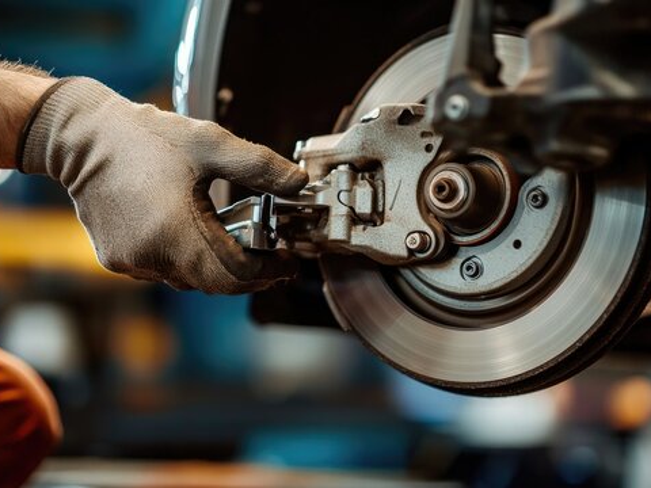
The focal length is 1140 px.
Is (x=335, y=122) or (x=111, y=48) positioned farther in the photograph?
(x=111, y=48)

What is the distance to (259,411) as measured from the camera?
5380 millimetres

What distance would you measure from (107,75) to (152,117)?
3509 millimetres

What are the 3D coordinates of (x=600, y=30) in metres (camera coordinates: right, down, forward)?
(0.17, -0.13, 0.72)

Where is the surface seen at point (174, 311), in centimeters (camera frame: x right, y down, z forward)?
(-80, 36, 605)

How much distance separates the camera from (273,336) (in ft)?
19.8

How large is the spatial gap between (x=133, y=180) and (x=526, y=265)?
0.35 metres

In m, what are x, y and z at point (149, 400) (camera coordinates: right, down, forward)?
(-0.86, 0.77, 5.55)

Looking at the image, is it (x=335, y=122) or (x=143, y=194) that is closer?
(x=143, y=194)

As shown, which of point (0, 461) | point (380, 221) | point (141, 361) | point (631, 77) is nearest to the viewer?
point (631, 77)

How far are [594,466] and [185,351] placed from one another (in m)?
2.18

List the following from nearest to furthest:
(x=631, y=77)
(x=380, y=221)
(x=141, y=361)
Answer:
(x=631, y=77), (x=380, y=221), (x=141, y=361)

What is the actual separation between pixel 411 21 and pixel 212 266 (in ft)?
1.11

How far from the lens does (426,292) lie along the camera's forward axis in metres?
1.04

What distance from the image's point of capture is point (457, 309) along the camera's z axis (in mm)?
1014

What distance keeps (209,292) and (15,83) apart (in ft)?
0.90

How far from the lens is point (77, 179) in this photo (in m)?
1.06

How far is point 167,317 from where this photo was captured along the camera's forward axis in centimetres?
606

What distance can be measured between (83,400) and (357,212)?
172 inches

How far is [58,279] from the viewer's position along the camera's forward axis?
19.4 ft

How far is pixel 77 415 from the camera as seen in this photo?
5005 mm

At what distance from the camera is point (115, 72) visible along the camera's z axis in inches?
174

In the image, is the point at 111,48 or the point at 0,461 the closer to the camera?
the point at 0,461
